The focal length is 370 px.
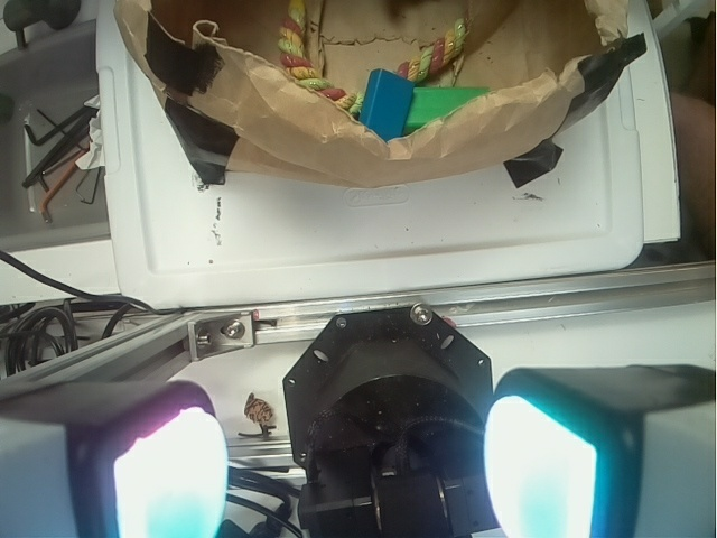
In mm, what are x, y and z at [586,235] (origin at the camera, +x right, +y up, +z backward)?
(201, 31, -293)

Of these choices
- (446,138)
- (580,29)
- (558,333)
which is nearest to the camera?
(446,138)

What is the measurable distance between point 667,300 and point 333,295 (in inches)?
11.14

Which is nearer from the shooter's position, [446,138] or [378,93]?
[446,138]

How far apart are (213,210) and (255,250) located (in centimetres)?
5.0

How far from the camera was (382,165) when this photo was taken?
0.562 ft

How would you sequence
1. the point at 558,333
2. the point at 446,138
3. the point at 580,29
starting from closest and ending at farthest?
the point at 446,138
the point at 580,29
the point at 558,333

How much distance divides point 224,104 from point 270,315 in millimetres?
181

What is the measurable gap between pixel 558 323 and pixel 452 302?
0.306ft

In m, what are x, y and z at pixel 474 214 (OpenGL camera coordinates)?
(0.108, 0.048, -0.297)

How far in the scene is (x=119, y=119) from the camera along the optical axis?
1.019ft

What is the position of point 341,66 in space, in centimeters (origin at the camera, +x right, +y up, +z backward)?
(0.0, 15.7, -27.5)

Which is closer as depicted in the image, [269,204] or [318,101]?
[318,101]

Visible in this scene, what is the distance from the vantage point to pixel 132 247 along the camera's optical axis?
0.318m

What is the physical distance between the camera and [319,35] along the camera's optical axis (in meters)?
0.272

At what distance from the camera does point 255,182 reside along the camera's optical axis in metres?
0.307

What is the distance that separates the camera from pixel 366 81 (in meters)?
0.276

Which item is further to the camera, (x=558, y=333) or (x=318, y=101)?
(x=558, y=333)

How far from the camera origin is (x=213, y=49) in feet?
0.534

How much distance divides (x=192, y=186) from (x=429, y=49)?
0.218 meters

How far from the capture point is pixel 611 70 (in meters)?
0.161

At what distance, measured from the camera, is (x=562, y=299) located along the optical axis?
0.297m

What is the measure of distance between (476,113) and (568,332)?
0.226m
